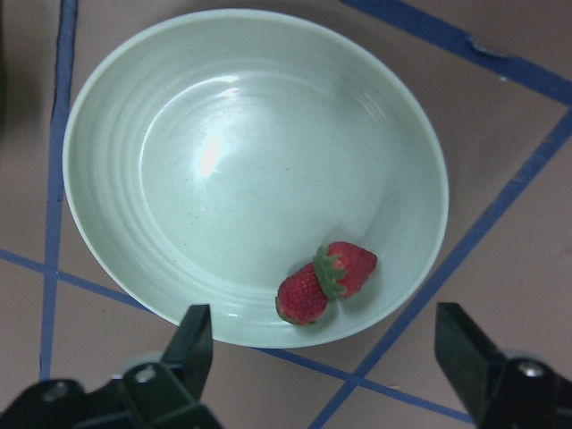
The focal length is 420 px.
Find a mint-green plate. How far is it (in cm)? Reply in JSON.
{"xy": [239, 140], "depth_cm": 21.3}
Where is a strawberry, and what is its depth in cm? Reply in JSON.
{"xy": [344, 265], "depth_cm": 22.1}
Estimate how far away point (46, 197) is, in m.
0.26
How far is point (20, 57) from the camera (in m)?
0.21
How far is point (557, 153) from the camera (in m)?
0.20
